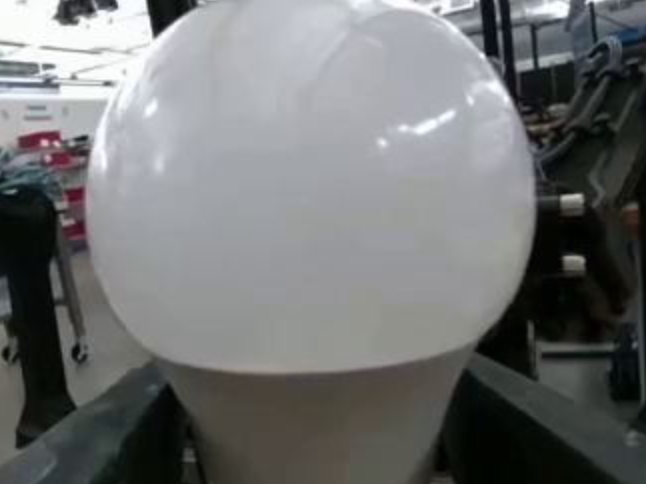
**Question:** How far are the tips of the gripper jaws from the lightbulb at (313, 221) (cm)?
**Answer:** The gap between the jaw tips and the lightbulb at (313, 221) is about 4.9 cm.

